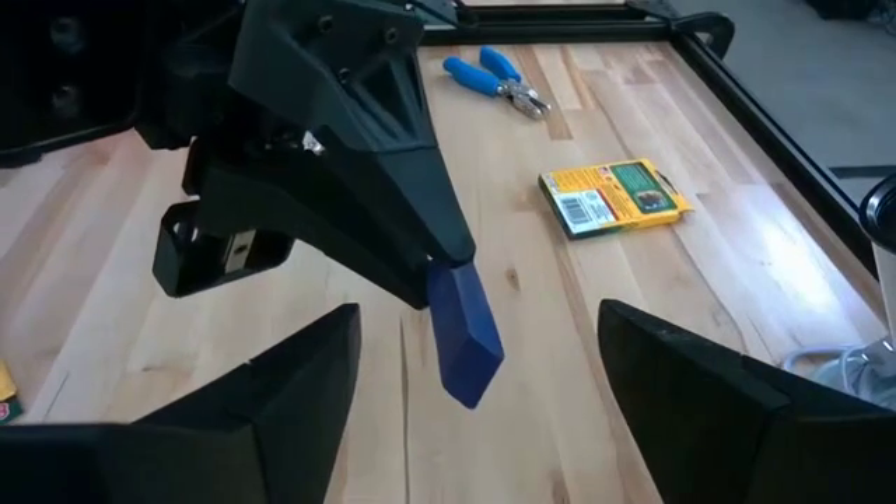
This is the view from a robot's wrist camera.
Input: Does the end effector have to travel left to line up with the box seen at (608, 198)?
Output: No.
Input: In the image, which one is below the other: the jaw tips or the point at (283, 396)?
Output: The point at (283, 396).
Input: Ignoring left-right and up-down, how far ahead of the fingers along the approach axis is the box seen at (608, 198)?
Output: 28.4 cm.
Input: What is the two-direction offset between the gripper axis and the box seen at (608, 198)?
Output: Right 12.8 cm, down 4.1 cm.
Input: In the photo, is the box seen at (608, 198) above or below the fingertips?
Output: Above.
